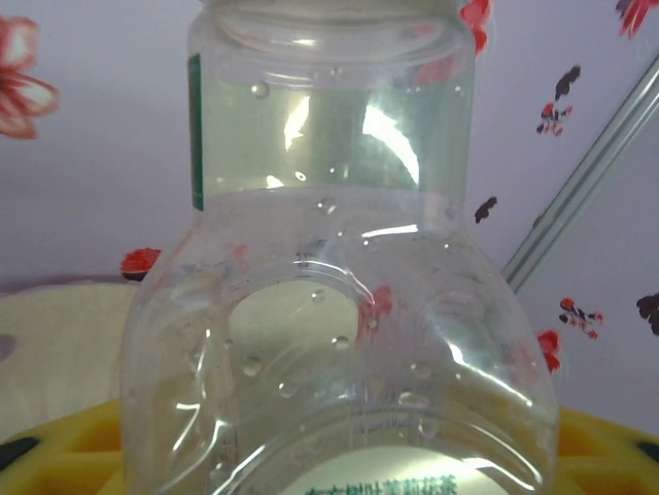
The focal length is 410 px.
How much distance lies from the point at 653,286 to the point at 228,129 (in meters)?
0.596

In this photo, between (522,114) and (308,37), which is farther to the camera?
(522,114)

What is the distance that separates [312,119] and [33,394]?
293mm

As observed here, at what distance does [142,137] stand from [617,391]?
26.82 inches

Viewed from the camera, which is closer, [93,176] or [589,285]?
[93,176]

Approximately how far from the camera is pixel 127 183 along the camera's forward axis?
294mm

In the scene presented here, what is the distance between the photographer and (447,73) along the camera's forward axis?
1.260 ft

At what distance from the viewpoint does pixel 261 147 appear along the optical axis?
312mm

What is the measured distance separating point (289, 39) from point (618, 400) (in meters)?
0.642

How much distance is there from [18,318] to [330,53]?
28.4 cm

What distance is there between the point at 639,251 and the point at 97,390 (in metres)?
0.679

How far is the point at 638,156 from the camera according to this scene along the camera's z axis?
569 mm

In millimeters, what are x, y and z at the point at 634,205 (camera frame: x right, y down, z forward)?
(436, -59, 572)

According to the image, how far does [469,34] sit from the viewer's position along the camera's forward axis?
1.217 feet

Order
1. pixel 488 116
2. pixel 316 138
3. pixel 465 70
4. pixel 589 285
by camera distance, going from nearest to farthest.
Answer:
1. pixel 316 138
2. pixel 465 70
3. pixel 488 116
4. pixel 589 285

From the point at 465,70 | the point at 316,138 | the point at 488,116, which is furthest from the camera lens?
the point at 488,116

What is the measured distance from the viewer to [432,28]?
0.352m

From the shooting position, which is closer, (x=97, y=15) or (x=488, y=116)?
(x=97, y=15)

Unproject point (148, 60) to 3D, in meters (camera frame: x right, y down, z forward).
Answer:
(-0.116, -0.120, 0.258)

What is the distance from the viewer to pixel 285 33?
28.7 cm

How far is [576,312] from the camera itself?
62.2cm

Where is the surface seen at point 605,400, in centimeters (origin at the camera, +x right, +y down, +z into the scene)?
(40.4, 22.4, 58.5)

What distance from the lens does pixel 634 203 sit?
0.572m
